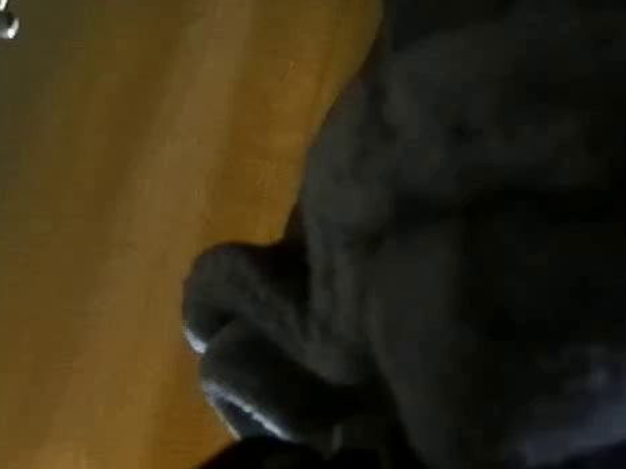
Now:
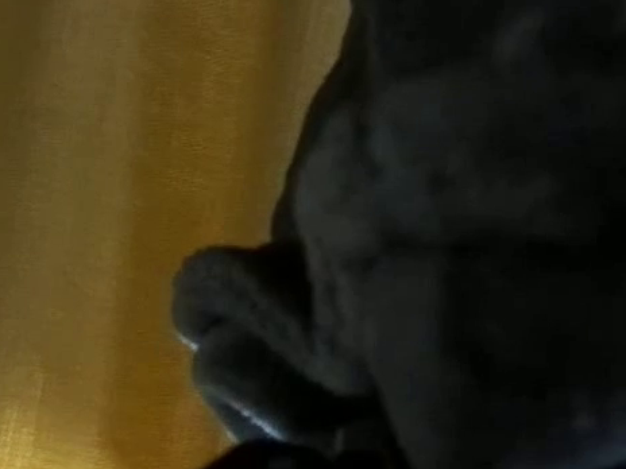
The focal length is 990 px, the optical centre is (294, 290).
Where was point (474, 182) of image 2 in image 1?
moved
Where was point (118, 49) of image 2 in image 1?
[188, 195]
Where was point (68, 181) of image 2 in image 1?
[131, 300]
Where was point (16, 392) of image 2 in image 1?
out of view
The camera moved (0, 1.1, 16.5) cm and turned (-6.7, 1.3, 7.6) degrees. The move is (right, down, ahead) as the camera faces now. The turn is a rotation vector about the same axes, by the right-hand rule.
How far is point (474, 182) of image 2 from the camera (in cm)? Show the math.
In image 1: it moved, so can't triangulate
Estimated depth ~ 8.7 cm
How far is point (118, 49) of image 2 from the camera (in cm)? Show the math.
In image 1: (188, 195)
Lens distortion: small
With the camera's turn undone = (188, 195) rotated by (6.7, -1.3, -7.6) degrees = (144, 93)
Parallax in y = 93 - 49 = 44 px
Pixels from centre = 93 - 290 = -197 px
Depth = (focal length * move down - pixels from centre * move ahead) / parallax = (990 * 1.1 - (-197) * 16.5) / 44 = (1089 - (-3250.5)) / 44 = 4339.5 / 44 = 98.6 cm
